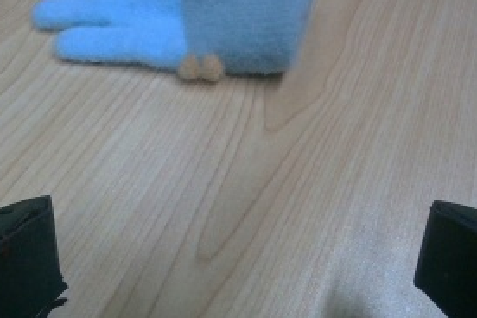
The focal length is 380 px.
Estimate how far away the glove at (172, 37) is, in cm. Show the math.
Real size ≈ 10.4 cm
Endpoints: (57, 37), (301, 37)
Apparent size = 301 − 57 = 244 px
Depth = focal length × real size ÷ apparent size = 380 × 10.4 ÷ 244 = 16.2 cm
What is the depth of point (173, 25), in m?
0.15
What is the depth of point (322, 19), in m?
0.18
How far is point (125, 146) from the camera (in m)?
0.14
